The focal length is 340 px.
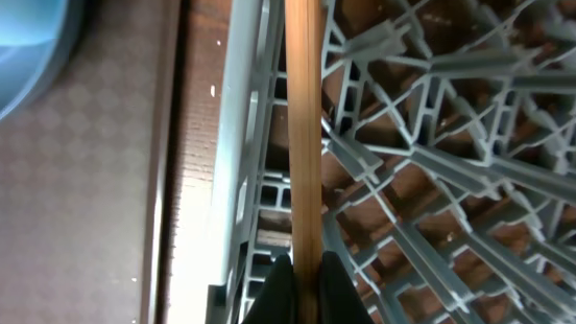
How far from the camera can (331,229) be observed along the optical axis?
8.81 inches

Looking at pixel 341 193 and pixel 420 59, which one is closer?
pixel 420 59

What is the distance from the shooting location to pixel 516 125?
214mm

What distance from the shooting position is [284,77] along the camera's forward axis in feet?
0.674

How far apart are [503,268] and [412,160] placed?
93 millimetres

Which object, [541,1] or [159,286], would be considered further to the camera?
[159,286]

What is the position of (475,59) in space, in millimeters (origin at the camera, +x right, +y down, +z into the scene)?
(101, -55, 176)

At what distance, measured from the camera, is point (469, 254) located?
0.241 meters

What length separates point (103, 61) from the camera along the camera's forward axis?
211mm

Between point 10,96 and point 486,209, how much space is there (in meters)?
0.309

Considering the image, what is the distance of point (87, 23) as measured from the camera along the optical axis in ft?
0.676

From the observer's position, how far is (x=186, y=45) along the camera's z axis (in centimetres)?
21.0

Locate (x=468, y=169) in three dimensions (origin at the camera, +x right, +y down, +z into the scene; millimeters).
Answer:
(102, 4, 187)

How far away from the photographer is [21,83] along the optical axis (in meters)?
0.201

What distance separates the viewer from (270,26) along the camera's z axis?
154 mm

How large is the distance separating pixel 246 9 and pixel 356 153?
10.8 centimetres

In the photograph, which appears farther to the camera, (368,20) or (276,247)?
(276,247)

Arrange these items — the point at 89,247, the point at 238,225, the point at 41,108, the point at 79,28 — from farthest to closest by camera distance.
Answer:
the point at 89,247
the point at 41,108
the point at 79,28
the point at 238,225

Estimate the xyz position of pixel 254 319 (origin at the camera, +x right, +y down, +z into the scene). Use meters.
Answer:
(-0.006, 0.030, 0.065)

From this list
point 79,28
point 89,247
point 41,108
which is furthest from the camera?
point 89,247

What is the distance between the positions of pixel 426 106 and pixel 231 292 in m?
0.157

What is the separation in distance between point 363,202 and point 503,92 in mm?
112

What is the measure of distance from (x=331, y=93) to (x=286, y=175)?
5.8 centimetres
